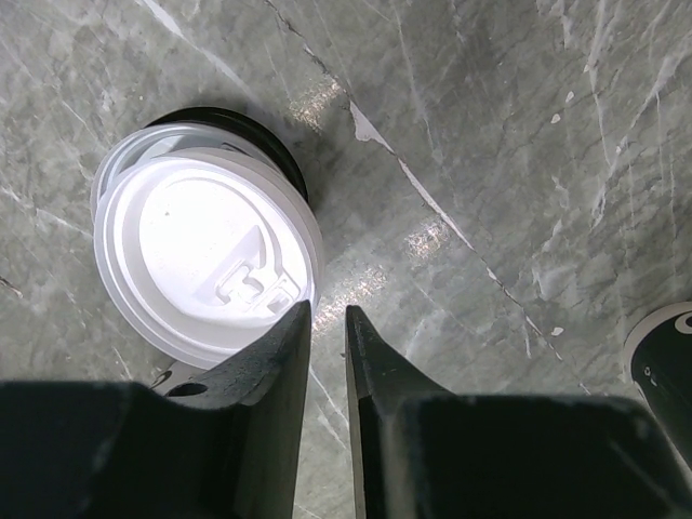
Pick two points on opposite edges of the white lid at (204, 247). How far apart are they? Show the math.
Physical span ≈ 8.6 cm
Opposite edges: (113, 300), (299, 194)
Span in pixels = √((299 − 113)² + (300 − 194)²) = 214 px
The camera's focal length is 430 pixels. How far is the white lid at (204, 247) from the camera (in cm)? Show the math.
Distance = focal length × physical span ÷ span in pixels = 430 × 8.6 ÷ 214 = 17.3 cm
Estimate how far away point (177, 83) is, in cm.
20.2
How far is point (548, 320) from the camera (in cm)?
24.5
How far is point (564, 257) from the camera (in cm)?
22.9
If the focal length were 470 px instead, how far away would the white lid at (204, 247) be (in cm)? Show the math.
Distance = focal length × physical span ÷ span in pixels = 470 × 8.6 ÷ 214 = 18.9 cm
